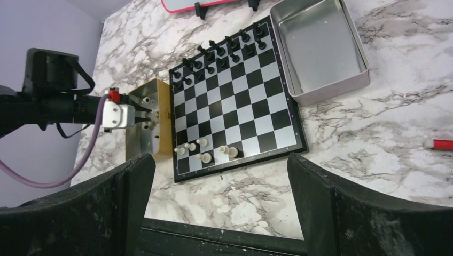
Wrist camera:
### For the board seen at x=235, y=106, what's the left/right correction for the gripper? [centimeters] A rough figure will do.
right by 2 centimetres

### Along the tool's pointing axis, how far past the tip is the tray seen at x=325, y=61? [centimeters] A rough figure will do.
roughly 26 centimetres

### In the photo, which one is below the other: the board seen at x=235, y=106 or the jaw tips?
the jaw tips

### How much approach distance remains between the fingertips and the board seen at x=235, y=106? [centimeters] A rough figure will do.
roughly 24 centimetres

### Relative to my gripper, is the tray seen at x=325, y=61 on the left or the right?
right

